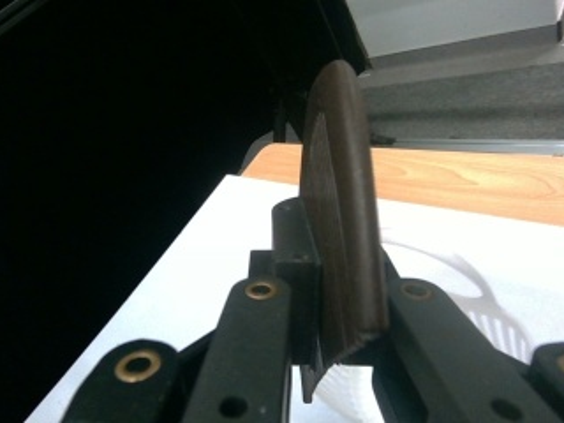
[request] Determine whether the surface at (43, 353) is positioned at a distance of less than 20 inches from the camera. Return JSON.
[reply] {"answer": false}
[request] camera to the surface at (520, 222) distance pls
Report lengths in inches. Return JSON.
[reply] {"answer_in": 13.2}
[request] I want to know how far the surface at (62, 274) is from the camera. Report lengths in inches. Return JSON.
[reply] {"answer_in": 42.8}
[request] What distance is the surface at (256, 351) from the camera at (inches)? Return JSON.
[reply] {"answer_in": 2.3}
